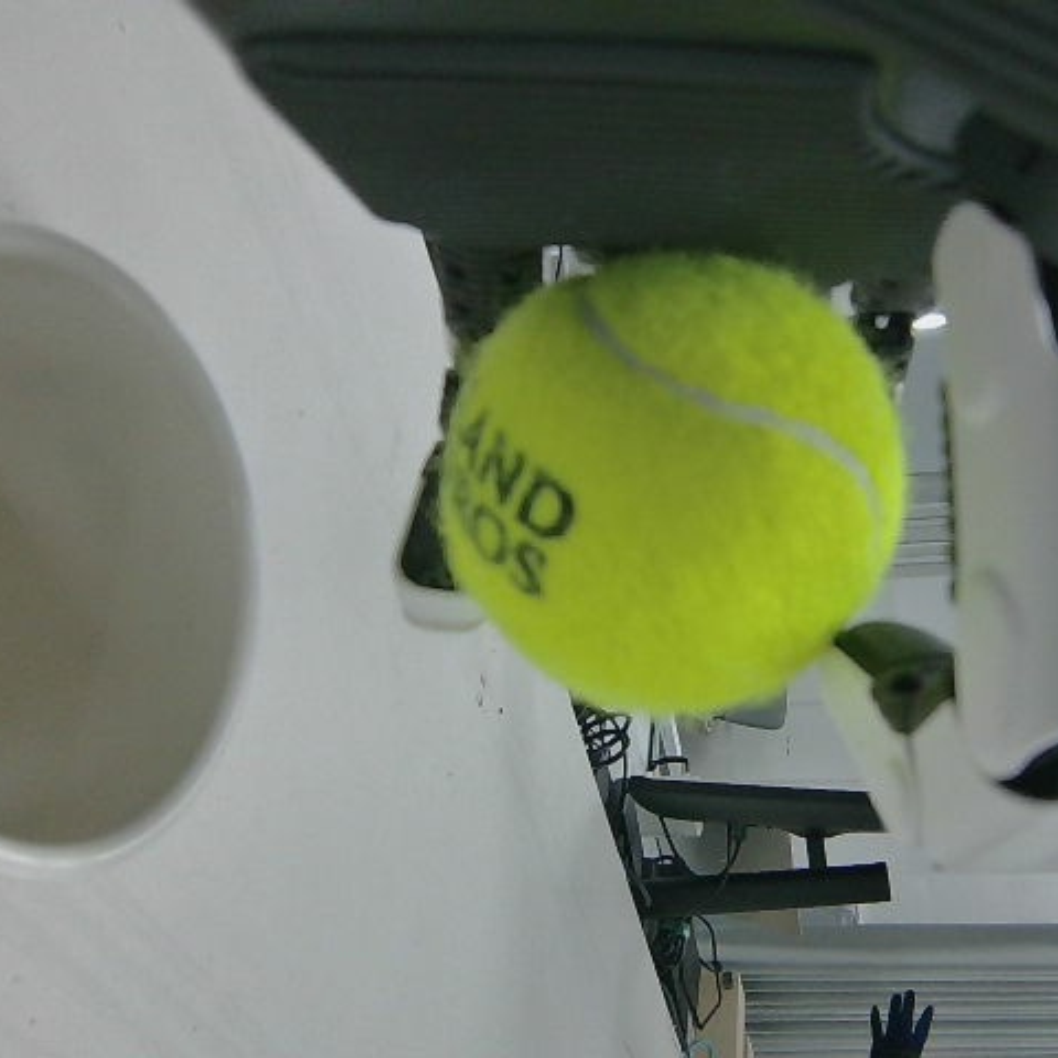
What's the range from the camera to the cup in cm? 19.9 cm
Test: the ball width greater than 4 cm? yes
